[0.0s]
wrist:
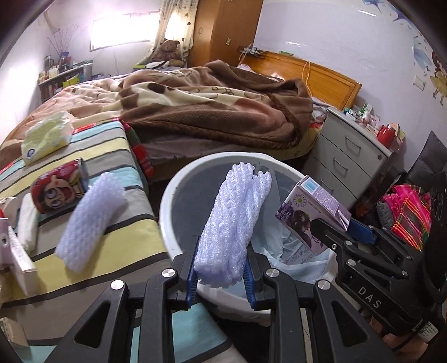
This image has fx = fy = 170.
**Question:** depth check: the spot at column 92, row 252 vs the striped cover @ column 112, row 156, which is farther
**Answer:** the striped cover @ column 112, row 156

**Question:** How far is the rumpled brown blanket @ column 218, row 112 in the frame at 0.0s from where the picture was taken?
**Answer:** about 0.483 metres

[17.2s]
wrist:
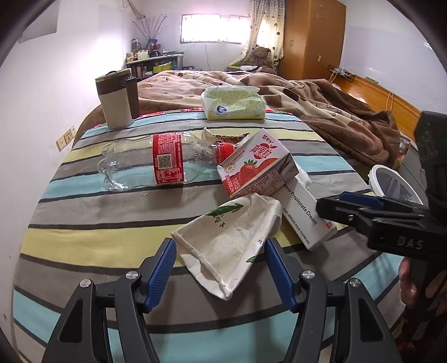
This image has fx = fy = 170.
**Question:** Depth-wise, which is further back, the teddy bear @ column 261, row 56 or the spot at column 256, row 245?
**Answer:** the teddy bear @ column 261, row 56

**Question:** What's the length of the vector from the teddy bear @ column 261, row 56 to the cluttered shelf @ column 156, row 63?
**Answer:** about 1.439 metres

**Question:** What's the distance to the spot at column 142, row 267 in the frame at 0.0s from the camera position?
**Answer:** about 0.137 metres

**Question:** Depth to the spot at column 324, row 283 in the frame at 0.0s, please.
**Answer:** about 0.063 metres

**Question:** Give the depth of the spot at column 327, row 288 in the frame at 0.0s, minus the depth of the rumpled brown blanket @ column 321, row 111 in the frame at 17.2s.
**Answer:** -0.563 metres

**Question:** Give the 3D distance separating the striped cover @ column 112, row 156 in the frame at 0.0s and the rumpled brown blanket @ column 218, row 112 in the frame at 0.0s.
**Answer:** about 0.358 metres

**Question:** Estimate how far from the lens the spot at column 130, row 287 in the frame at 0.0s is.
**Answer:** about 0.066 metres

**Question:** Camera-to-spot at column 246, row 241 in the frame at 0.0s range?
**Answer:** about 0.100 metres

